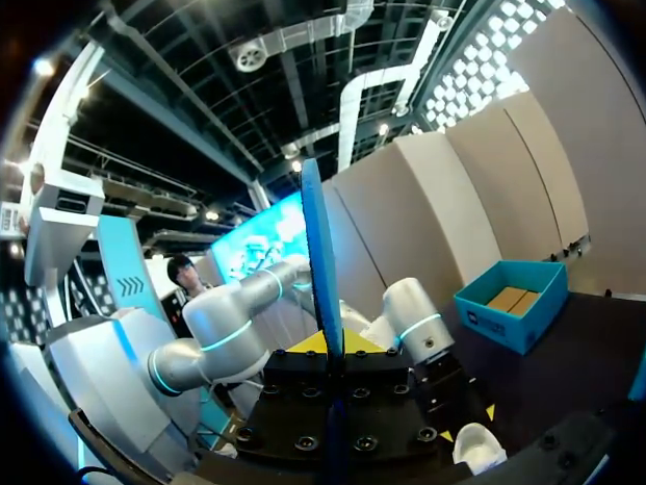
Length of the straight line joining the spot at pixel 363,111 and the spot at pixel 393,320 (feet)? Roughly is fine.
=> My estimate is 24 feet.
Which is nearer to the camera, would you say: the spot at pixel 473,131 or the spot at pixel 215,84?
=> The spot at pixel 473,131 is closest.
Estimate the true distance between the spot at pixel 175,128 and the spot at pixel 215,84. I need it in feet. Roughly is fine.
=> My estimate is 5 feet.
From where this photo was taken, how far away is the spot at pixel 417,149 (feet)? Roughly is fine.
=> Depth: 5 feet.
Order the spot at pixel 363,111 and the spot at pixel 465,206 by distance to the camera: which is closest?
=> The spot at pixel 465,206 is nearer the lens.
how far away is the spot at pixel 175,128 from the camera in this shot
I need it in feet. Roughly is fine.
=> The camera is 12 feet from the spot at pixel 175,128.
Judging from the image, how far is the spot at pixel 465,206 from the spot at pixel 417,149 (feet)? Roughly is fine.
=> approx 2 feet
